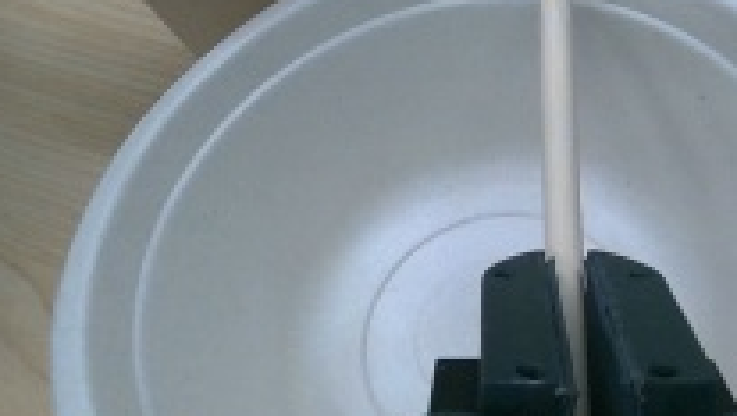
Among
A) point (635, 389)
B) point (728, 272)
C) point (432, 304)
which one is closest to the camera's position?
point (635, 389)

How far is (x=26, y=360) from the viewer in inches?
7.72

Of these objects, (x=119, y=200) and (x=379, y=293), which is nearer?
(x=119, y=200)

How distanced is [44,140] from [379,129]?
0.113 metres

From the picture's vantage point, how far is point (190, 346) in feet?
0.503

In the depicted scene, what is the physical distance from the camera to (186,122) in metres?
0.159

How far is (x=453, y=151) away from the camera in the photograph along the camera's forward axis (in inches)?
6.92

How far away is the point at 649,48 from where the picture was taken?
0.478 ft

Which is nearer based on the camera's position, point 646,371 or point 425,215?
point 646,371

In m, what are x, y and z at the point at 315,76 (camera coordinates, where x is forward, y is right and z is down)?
(0.166, -0.010, -0.027)

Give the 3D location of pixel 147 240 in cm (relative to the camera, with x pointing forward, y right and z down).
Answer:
(15.4, -4.0, 0.6)

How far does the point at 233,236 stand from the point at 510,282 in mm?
83

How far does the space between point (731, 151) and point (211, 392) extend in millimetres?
108

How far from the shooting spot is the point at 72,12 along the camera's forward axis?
268 millimetres

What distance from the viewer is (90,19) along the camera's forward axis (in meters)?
0.263

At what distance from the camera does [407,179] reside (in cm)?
17.8

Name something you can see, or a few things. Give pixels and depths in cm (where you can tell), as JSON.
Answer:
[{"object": "thin pale wooden stick", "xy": [560, 72]}, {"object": "shallow white paper bowl", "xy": [286, 282], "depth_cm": 17.0}]

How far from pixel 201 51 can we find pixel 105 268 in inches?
2.68
